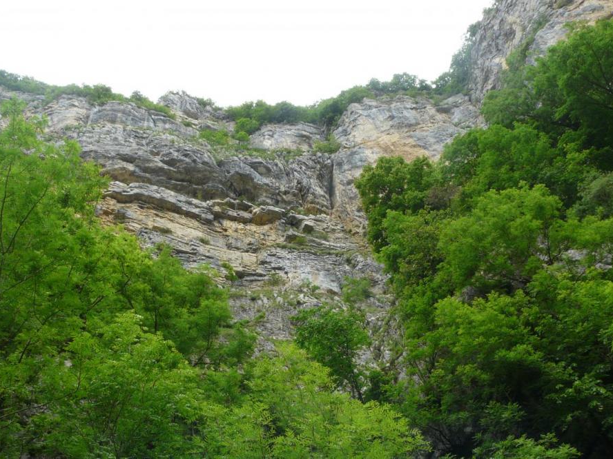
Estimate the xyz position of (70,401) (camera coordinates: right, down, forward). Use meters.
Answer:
(-3.77, 2.75, 7.65)

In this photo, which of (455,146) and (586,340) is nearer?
(586,340)

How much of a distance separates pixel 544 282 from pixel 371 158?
2718 cm

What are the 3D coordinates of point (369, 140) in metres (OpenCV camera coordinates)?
(5.18, -7.29, 39.84)

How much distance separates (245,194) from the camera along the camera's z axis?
3265 cm

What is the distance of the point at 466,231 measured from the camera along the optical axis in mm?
13757

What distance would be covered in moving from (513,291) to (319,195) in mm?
22905

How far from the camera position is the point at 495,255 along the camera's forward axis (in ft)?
43.4

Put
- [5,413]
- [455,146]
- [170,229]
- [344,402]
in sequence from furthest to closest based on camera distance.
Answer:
[170,229], [455,146], [344,402], [5,413]

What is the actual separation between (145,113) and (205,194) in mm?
12060

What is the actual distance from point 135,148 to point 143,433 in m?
25.4

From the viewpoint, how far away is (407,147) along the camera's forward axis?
37.6 meters

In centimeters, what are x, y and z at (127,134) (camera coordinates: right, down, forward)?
(-1212, -642, 3249)

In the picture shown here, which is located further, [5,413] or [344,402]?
[344,402]

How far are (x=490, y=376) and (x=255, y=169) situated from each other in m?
25.7

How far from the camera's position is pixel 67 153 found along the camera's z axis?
1032 centimetres

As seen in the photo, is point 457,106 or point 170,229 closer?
point 170,229

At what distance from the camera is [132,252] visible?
12986 mm

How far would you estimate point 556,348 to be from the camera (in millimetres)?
10371

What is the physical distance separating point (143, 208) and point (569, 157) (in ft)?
68.0

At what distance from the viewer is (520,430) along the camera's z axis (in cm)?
1114

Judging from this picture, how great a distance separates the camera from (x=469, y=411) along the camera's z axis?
12242mm

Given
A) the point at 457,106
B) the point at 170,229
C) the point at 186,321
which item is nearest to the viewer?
the point at 186,321
